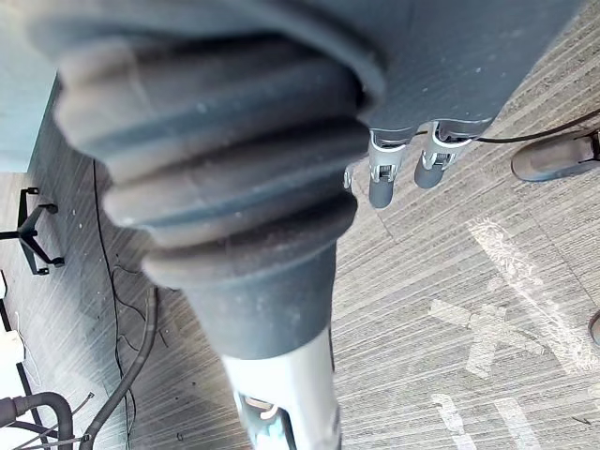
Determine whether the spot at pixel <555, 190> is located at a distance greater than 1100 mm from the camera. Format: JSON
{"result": false}

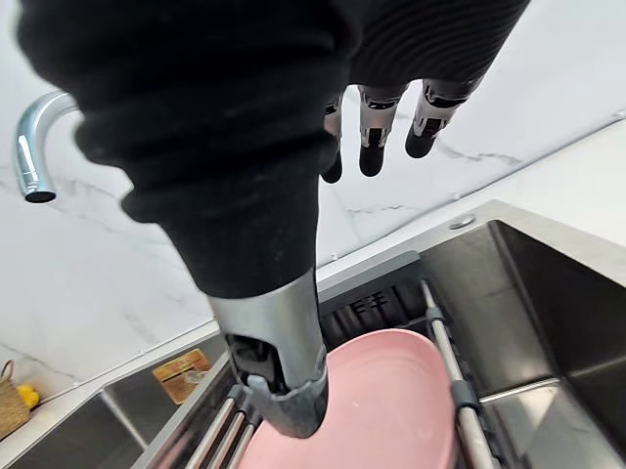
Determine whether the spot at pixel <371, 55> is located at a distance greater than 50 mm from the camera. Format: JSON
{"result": true}

